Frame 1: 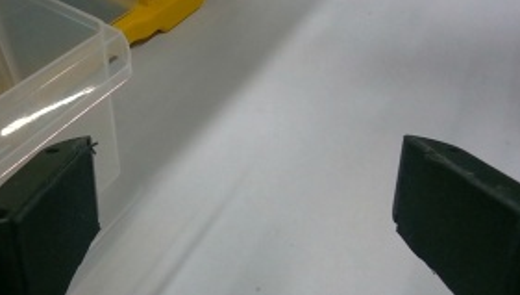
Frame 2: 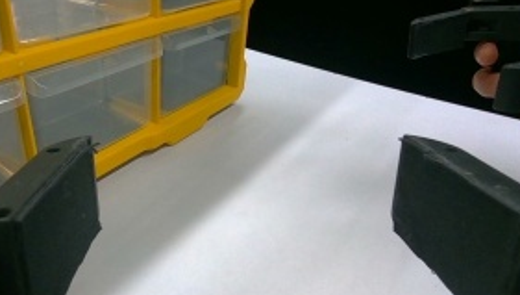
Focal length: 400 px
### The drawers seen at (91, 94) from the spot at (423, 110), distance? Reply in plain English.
As the crow flies, the drawers seen at (91, 94) to the spot at (423, 110) is 39.0 centimeters.

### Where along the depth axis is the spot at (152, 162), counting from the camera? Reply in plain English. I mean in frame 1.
The distance from the camera to the spot at (152, 162) is 22.4 centimeters.

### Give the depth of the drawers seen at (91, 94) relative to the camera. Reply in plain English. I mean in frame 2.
As far as I can tell, the drawers seen at (91, 94) are 28.1 centimeters from the camera.

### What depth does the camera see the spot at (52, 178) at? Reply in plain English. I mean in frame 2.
Along the camera's viewing axis, the spot at (52, 178) is 7.0 centimeters out.

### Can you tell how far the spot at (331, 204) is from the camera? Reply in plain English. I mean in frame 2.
The distance from the camera to the spot at (331, 204) is 33.2 centimeters.

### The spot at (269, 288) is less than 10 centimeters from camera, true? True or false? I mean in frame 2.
false

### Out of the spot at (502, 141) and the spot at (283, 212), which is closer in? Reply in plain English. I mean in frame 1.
Comparing how far the spot at (502, 141) and the spot at (283, 212) are from the camera, the nearer is the spot at (283, 212).

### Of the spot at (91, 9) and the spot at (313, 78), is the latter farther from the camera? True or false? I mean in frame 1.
true

